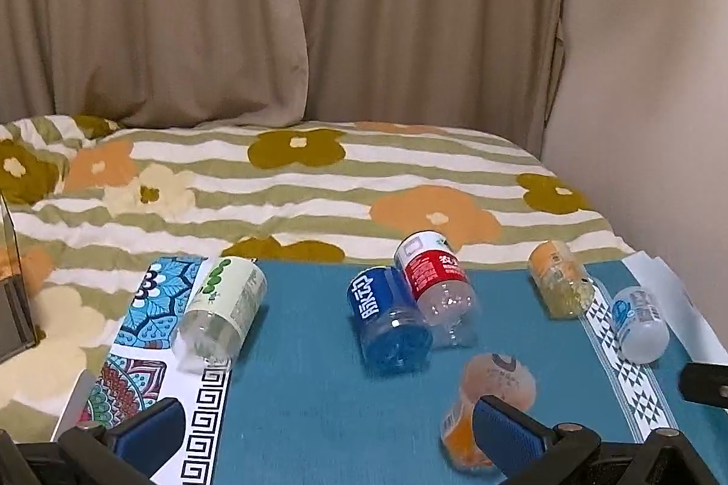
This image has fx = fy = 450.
If you measured straight from the green-white cup seen at (221, 307) to the blue cloth seen at (326, 424) with a ruler, what would you get, in centimeters? Tell me briefly.
Somewhere around 13.5 centimeters.
If you measured straight from the yellow cup seen at (560, 280) to the orange cup seen at (498, 376) with a ruler, what would you get, in centimeters? Tell me briefly.
Somewhere around 21.6 centimeters.
If you measured straight from the blue cup seen at (389, 322) to the red cup seen at (434, 280) with a ruler, what would you get, in centimeters? Tell me briefly.
Somewhere around 7.8 centimeters.
If you measured straight from the pale blue-print cup seen at (638, 325) to the flowered quilt seen at (278, 183) with a ruler, what would you get, in centimeters? Tell me briefly.
Somewhere around 85.1 centimeters.
What's the overall length of the green-white cup seen at (221, 307), in centimeters? Tell me briefly.
It's 10.5 centimeters long.
Confirm or deny: the green-white cup seen at (221, 307) is wider than 3 centimeters. Return a boolean.
true
